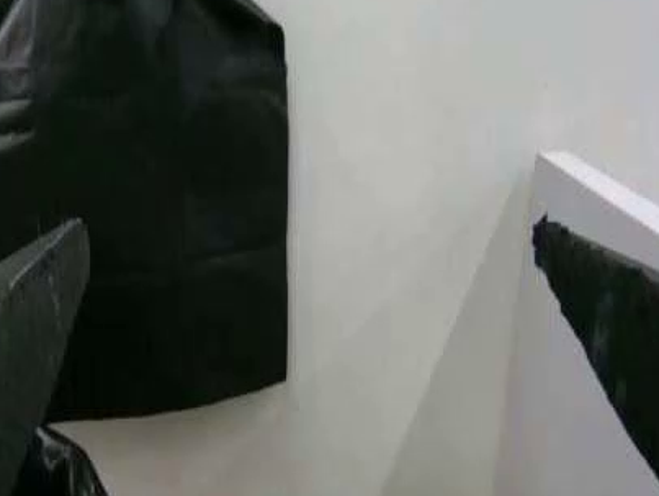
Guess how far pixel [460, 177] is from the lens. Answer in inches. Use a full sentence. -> From the lens, pixel [460, 177] is about 23.3 inches away.
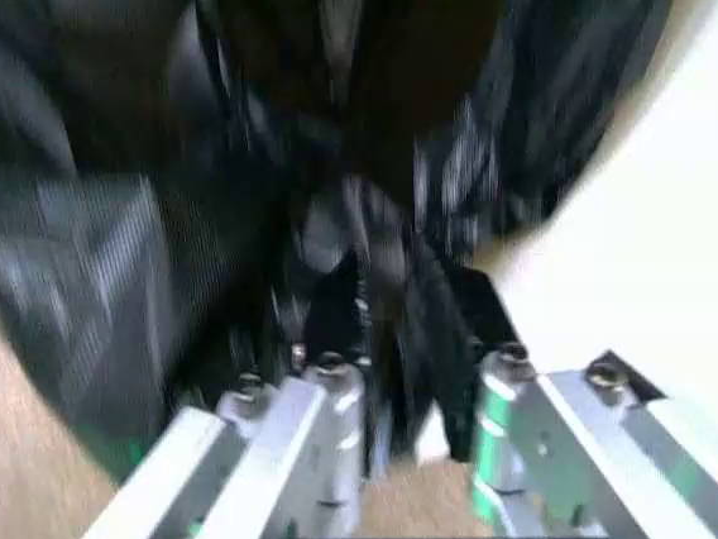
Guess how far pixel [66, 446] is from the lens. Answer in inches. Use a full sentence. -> From the lens, pixel [66, 446] is about 16.2 inches away.
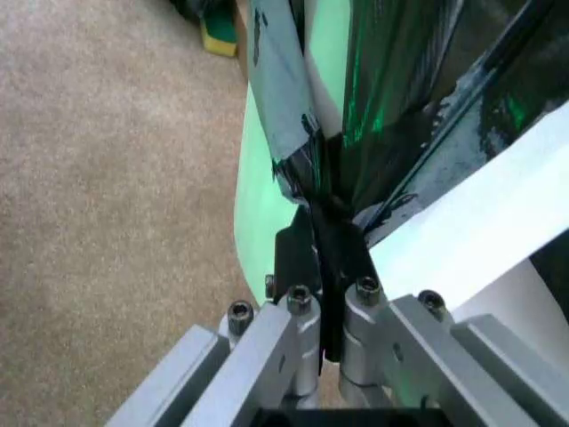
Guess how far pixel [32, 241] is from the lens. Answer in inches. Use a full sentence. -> From the lens, pixel [32, 241] is about 11.9 inches away.
